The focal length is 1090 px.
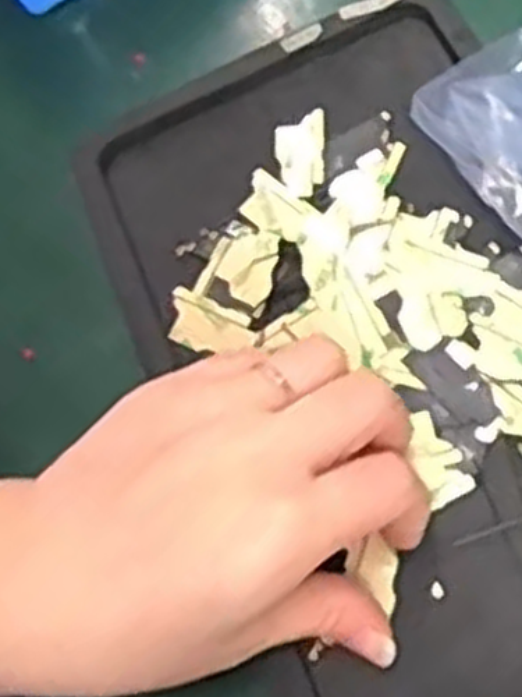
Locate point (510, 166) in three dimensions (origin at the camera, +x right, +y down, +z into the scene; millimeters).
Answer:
(85, -61, 360)

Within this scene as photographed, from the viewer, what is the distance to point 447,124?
1.168 feet

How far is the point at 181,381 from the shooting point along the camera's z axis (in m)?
0.322

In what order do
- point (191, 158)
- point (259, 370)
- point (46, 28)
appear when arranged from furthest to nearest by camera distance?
point (46, 28) → point (191, 158) → point (259, 370)

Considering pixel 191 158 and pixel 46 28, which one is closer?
pixel 191 158

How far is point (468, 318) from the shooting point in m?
0.359

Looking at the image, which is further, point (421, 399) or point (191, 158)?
point (191, 158)

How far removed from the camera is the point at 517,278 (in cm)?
36.2

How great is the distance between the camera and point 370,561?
344mm

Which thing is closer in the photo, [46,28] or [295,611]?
[295,611]

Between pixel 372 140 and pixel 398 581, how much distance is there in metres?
0.153

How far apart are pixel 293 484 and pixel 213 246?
0.389ft

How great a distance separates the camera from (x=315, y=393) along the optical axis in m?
0.311

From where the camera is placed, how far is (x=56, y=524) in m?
0.294

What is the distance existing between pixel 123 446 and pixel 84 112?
0.192 metres

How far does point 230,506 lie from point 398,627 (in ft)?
0.262

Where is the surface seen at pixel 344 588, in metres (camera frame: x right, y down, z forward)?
(0.025, 0.068, 0.329)

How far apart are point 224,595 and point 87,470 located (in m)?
0.049

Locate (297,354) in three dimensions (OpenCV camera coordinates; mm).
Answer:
(11, 1, 321)

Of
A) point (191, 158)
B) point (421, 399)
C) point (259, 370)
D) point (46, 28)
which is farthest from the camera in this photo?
point (46, 28)

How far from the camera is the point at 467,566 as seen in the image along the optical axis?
34.1 cm

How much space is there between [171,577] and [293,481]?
39mm

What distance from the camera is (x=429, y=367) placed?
354mm
